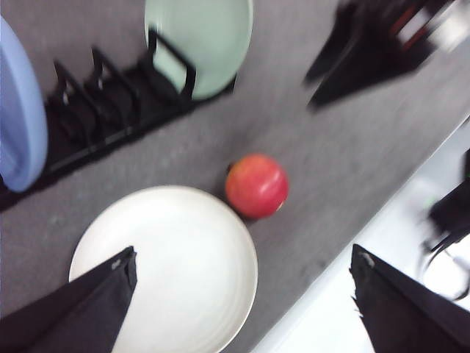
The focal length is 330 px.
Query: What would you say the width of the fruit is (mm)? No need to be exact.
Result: 80
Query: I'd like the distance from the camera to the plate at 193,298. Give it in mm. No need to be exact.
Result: 383
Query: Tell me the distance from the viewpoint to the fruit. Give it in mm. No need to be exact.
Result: 409
